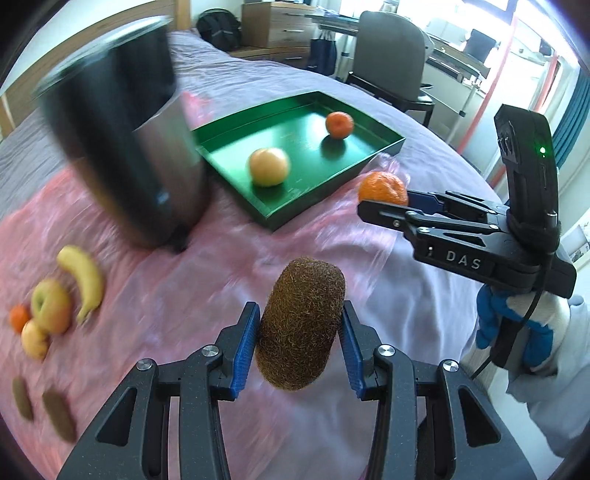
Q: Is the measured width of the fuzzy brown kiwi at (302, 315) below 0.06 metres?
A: yep
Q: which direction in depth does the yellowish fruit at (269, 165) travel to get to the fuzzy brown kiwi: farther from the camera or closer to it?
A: closer
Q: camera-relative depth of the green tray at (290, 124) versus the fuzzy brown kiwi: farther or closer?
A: farther
